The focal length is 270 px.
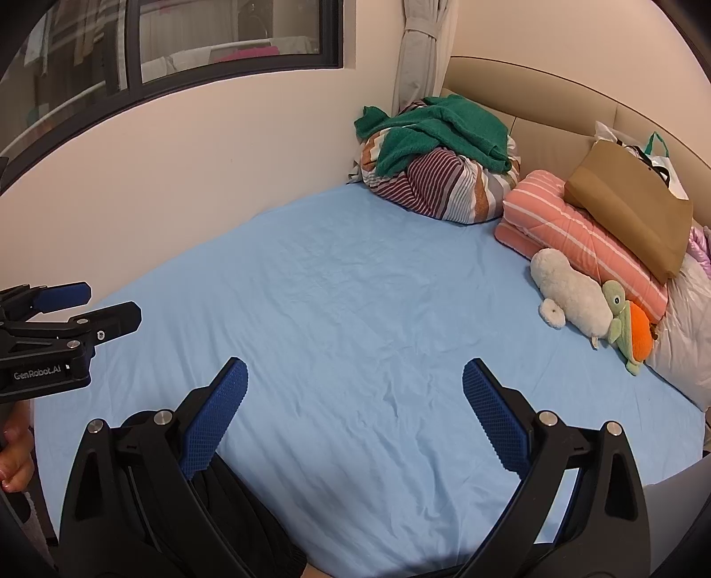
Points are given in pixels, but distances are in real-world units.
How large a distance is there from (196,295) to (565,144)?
4.546ft

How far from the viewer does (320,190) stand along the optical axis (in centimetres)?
102.6

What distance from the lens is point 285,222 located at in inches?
32.85

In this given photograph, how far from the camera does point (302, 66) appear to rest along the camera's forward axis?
2.475 feet

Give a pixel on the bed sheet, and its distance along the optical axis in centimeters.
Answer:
[356,311], 56.3 centimeters

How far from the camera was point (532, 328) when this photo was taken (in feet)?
1.69

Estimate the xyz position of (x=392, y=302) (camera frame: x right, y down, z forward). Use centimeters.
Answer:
(8.0, 3.4, 58.3)

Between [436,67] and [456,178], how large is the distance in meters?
0.66

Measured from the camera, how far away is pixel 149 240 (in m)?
0.65

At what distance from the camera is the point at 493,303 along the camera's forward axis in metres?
0.57

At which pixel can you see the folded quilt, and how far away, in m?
(578, 231), 0.531 m

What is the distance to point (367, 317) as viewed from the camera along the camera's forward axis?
1.809ft

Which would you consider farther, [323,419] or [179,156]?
[179,156]

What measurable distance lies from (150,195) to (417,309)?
2.547 ft

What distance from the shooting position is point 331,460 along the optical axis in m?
0.34

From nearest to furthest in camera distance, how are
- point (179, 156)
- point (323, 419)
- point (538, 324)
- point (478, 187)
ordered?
point (323, 419) < point (538, 324) < point (179, 156) < point (478, 187)

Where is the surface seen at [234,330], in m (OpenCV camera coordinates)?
(-0.247, 0.090, 0.521)

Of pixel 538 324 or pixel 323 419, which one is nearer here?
pixel 323 419

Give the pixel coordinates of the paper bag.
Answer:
(631,209)

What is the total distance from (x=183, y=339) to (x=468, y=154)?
0.94 metres

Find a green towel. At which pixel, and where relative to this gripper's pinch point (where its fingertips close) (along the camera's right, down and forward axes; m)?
(445,129), offset (0.295, -0.552, 0.632)
